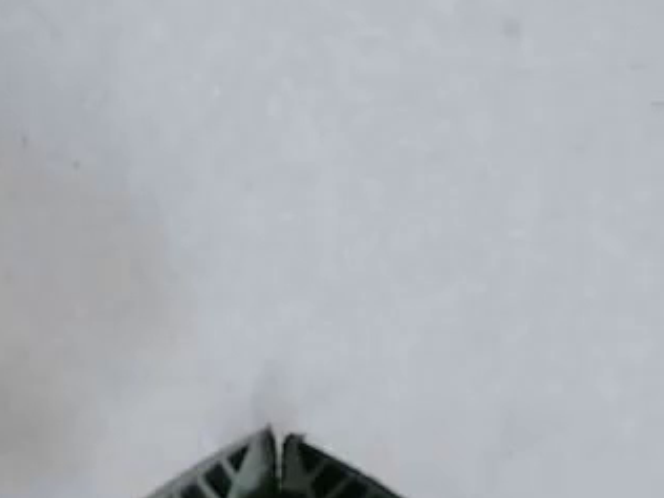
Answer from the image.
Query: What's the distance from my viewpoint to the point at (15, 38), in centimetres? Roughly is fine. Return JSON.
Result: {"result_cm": 17}
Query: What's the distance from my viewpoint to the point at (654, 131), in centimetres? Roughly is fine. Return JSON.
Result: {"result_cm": 20}
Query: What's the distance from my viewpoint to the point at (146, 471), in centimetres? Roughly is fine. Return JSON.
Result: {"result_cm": 16}
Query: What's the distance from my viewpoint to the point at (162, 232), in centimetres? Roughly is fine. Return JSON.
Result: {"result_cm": 17}
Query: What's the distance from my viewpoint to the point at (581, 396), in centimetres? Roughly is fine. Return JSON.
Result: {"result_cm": 19}
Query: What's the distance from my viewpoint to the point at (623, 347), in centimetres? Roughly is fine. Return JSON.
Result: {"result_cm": 19}
